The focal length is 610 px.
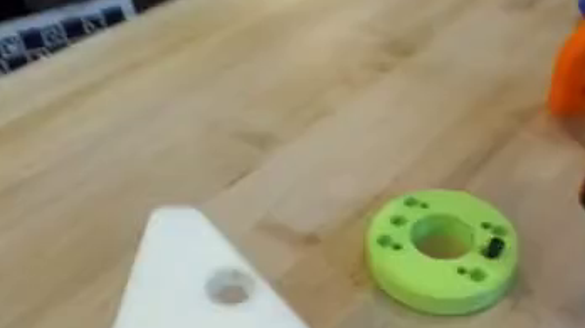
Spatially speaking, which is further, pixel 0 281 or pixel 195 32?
pixel 195 32

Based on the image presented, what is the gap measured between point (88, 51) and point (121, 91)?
10.6 centimetres

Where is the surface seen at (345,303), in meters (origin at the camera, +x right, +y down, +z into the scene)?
(0.031, 0.081, 0.357)

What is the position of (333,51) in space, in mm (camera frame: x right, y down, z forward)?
(41, -111, 597)

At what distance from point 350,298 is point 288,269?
0.146 ft

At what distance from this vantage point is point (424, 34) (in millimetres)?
605

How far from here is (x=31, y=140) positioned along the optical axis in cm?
52.5

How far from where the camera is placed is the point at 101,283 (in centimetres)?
38.9

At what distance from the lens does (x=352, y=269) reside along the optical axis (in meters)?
0.377

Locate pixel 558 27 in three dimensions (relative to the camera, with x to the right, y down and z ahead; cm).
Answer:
(26.3, -13.4, 59.3)

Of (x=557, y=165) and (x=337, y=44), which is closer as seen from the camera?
(x=557, y=165)

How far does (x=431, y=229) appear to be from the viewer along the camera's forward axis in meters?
0.386

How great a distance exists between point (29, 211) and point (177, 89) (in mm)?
177

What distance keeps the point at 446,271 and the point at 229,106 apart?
0.855 feet

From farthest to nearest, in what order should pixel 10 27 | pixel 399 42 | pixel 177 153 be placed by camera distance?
pixel 10 27
pixel 399 42
pixel 177 153

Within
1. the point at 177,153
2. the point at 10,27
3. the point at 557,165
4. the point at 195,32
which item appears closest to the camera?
the point at 557,165

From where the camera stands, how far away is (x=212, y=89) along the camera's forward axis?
1.840ft

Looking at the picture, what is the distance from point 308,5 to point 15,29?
1.050m

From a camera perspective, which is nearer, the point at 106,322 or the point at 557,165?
the point at 106,322

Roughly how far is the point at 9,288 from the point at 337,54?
349 mm

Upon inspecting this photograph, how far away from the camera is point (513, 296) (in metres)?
0.351

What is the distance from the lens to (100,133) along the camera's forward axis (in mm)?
522

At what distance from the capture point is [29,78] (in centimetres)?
61.4
